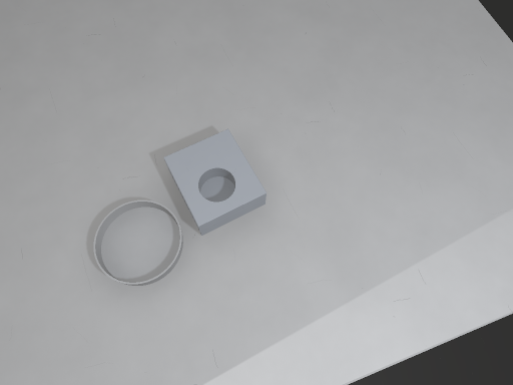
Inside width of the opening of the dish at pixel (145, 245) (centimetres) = 8.5
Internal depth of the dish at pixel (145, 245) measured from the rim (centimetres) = 1.4
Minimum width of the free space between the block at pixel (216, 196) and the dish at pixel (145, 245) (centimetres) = 1.5
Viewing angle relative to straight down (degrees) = 23
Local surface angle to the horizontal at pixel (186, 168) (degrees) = 0
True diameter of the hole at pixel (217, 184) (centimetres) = 3.9
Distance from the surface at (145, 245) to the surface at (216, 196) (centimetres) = 9.0
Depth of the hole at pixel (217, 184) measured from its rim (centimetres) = 2.1
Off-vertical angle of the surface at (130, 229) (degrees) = 90
